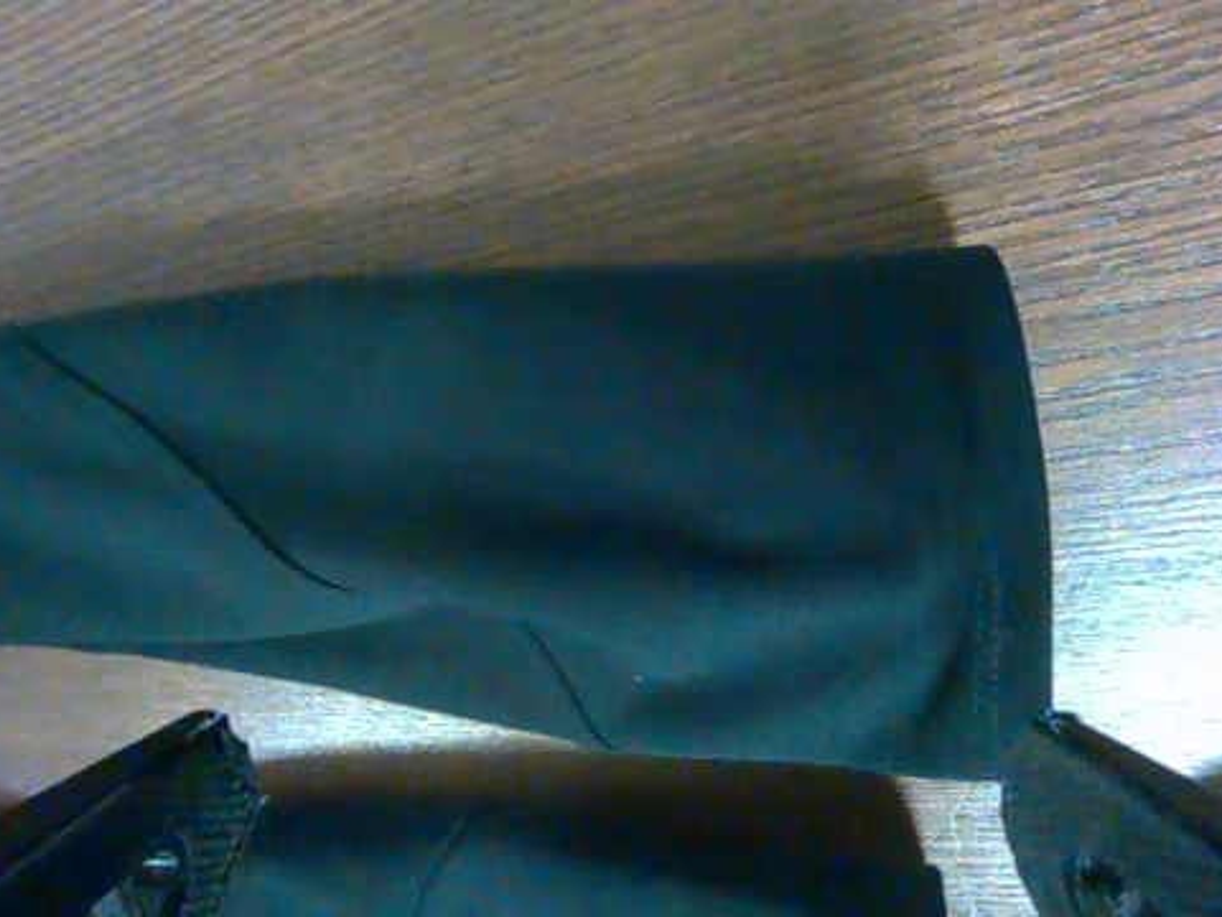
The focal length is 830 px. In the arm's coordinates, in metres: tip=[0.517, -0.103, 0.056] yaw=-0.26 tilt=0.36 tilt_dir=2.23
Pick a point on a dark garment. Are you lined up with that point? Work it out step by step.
Dark garment: at (607, 508)
Where the gripper would land: (709, 597)
Error right in the image ≈ -0.019 m
Error up in the image ≈ 0.014 m
Image right, in the arm's axes = (cos(yaw), sin(yaw)) = (cos(-0.26), sin(-0.26)) = (0.966, -0.257)
Image up, in the arm's axes = (-sin(yaw), cos(yaw)) = (0.257, 0.966)
Move = error right × image right + error up × image up = -0.019 × (0.966, -0.257) + 0.014 × (0.257, 0.966) = (-0.015, 0.018) m
Goal = tip + move = (0.517, -0.103) + (-0.015, 0.018) = (0.502, -0.085) m
Length of the move = √((-0.015)² + 0.018²) = 0.023 m
Lined up (within 0.02 m)? 0.023 ≥ 0.02, so no
